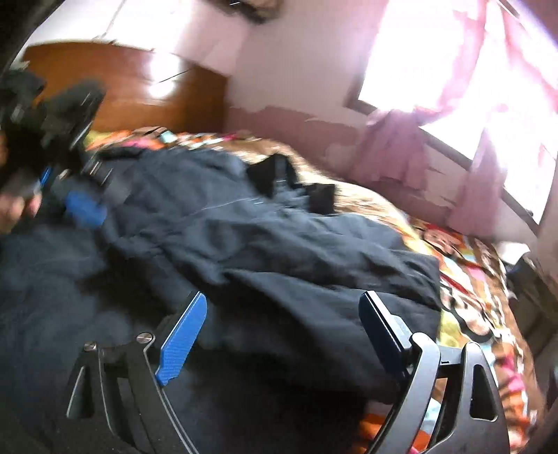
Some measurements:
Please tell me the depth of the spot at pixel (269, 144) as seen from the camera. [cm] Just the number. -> 112.7
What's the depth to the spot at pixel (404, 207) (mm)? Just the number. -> 1165
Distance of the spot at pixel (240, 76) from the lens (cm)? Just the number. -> 138.9
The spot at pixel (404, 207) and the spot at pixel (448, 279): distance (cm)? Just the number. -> 72.9
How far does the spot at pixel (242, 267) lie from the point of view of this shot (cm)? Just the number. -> 21.3
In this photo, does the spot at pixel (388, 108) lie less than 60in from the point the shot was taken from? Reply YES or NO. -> YES
